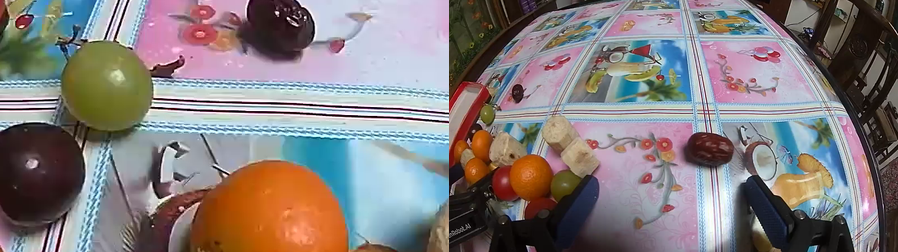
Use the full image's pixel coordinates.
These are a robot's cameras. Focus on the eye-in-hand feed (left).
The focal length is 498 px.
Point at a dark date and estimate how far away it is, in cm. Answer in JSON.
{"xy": [281, 20], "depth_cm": 15.6}
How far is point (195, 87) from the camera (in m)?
0.156
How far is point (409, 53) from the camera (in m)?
0.167
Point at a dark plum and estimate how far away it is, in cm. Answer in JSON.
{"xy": [32, 173], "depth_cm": 11.4}
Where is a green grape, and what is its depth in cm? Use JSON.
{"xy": [105, 85], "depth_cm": 13.0}
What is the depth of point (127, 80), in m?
0.132
